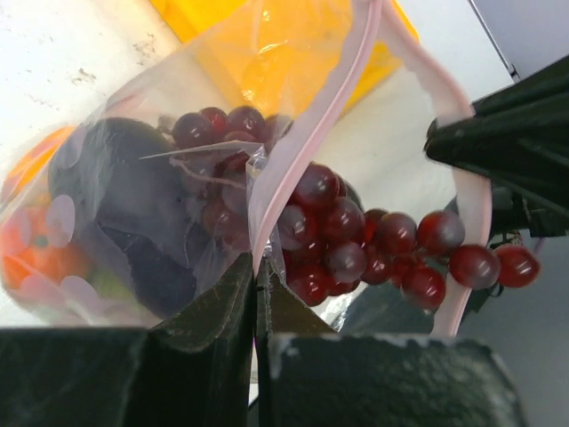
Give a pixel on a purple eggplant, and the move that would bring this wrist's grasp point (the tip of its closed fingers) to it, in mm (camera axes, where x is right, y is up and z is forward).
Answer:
(127, 197), offset (-63, 26, 27)

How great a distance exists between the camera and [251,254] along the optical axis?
138 mm

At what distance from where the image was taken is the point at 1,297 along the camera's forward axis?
29.9 cm

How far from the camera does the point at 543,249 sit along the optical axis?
2.014ft

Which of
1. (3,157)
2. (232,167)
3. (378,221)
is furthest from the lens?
(3,157)

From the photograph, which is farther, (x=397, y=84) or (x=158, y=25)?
(x=397, y=84)

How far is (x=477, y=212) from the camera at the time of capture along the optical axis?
0.19 m

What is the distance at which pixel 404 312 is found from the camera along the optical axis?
468 mm

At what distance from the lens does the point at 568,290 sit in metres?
0.63

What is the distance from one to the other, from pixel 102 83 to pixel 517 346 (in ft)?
2.06

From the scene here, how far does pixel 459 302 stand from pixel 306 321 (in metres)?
0.13

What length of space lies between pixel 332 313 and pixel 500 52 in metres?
0.57

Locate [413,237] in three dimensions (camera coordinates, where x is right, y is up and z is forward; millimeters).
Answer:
(61, -11, 184)

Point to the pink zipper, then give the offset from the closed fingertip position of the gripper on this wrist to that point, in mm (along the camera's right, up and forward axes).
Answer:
[314,116], offset (21, 52, -16)

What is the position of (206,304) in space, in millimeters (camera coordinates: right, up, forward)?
(-19, -22, 92)

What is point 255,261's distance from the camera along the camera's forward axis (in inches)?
5.06

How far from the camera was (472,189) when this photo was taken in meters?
0.19

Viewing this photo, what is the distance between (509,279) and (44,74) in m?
0.39

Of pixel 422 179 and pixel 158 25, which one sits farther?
pixel 422 179
